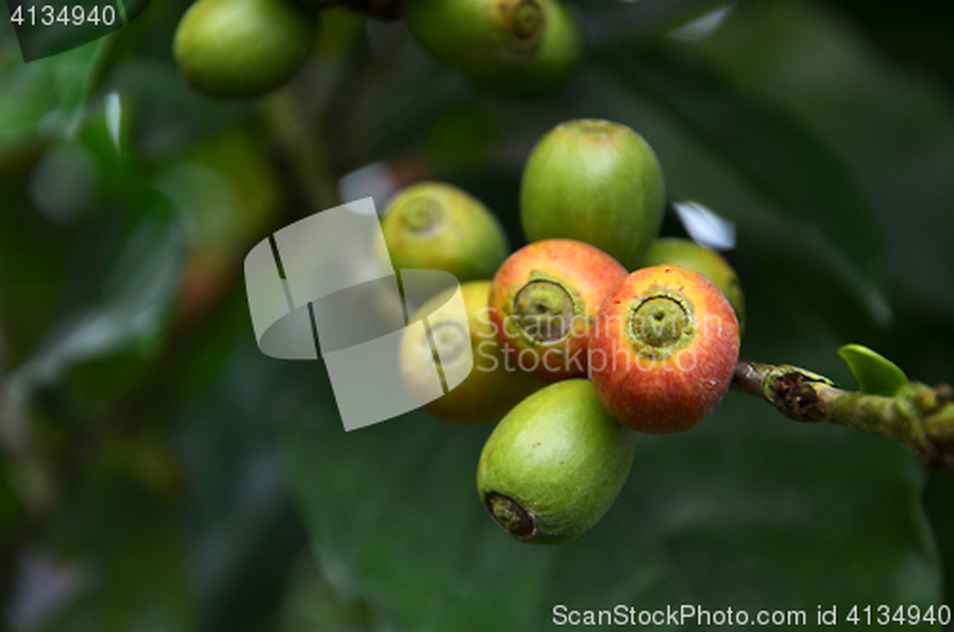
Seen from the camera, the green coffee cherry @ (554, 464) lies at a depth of 4.7 in.
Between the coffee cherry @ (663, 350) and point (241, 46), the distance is 2.2 in.
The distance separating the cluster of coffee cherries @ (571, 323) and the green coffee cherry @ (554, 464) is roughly 0.5 in.
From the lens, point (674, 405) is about 4.6 in away.
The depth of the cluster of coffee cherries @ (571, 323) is 4.9 in.
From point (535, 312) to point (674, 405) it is 0.6 in.
